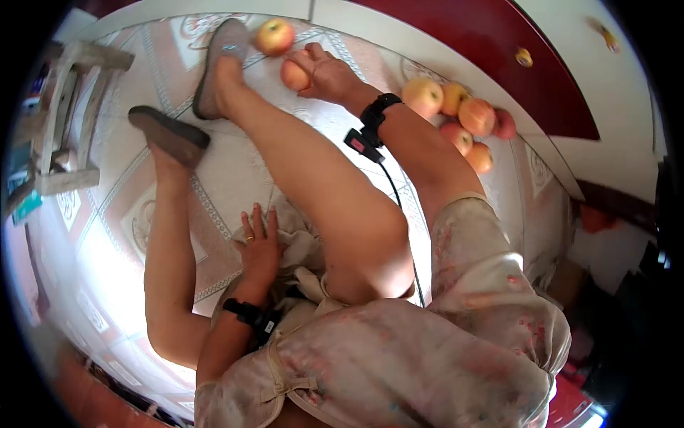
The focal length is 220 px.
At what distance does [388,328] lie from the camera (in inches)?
6.97

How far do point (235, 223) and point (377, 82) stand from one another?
464mm

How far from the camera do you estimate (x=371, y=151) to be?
33.0 cm

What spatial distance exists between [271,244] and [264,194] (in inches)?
4.56

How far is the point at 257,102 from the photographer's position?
0.996 feet

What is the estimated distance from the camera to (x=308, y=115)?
1.453 ft

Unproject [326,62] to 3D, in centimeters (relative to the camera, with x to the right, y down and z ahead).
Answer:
(-2.1, -25.9, 31.5)

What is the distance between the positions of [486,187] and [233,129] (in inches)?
27.72

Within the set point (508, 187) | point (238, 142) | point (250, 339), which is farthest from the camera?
point (508, 187)

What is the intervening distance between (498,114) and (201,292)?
0.961 metres

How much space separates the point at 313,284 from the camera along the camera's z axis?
40.0 cm

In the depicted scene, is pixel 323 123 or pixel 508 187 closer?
pixel 323 123

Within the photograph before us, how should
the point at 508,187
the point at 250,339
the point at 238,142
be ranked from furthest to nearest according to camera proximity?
the point at 508,187, the point at 238,142, the point at 250,339

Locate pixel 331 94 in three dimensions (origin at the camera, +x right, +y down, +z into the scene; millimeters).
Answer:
(-12, -196, 328)

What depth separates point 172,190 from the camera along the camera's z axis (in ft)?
1.091

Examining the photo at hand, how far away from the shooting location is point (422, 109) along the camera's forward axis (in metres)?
0.413

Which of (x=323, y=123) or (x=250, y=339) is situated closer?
(x=250, y=339)

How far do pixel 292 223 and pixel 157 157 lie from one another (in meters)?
0.329

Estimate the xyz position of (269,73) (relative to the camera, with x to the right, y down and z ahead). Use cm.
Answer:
(-15.2, -30.4, 39.5)

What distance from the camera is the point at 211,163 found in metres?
0.434

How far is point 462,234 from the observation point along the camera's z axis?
0.577ft

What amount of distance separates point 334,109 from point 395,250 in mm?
336
